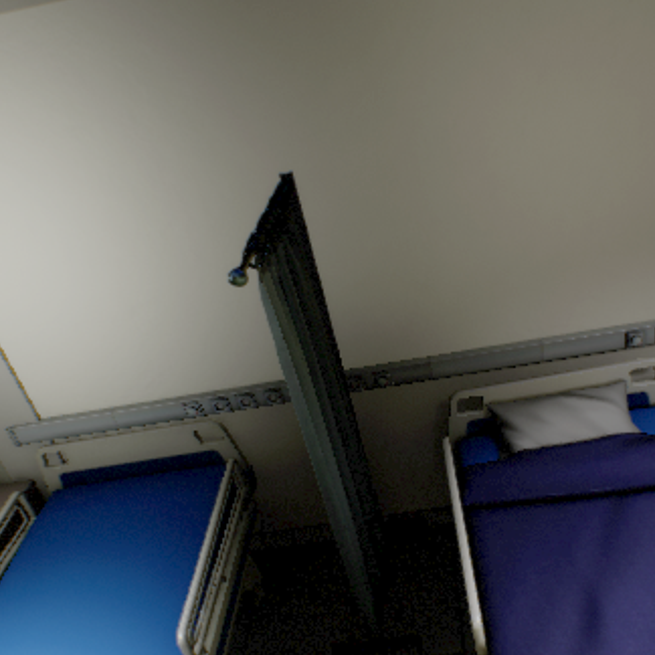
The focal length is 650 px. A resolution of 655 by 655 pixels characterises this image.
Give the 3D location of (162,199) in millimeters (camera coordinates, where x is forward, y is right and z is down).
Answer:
(2682, -631, -495)

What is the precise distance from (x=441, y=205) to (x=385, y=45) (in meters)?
0.61

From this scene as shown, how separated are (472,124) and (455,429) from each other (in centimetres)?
131

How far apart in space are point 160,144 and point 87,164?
302 millimetres

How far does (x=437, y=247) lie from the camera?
2662mm

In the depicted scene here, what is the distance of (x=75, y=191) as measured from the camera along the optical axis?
2.70 meters

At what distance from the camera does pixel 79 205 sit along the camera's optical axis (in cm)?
273

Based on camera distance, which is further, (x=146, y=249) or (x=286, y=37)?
(x=146, y=249)

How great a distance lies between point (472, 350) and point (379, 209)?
0.76 metres

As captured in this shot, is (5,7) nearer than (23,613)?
Yes

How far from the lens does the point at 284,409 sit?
3087 millimetres

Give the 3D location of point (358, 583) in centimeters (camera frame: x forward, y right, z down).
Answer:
(242, 13, 99)

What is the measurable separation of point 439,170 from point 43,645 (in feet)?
7.75

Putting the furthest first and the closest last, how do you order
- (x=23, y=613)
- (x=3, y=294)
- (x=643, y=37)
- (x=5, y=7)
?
(x=3, y=294), (x=23, y=613), (x=5, y=7), (x=643, y=37)

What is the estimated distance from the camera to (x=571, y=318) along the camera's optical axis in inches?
108

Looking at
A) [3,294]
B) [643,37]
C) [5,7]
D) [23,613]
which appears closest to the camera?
[643,37]

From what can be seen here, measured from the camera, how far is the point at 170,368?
9.96ft

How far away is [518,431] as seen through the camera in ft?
8.64

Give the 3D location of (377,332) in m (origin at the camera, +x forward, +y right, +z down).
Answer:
(2.86, 0.23, 0.03)

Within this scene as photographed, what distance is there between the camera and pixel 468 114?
2423 millimetres

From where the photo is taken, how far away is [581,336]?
8.97 ft

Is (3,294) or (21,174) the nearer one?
(21,174)

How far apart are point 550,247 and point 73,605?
2410mm
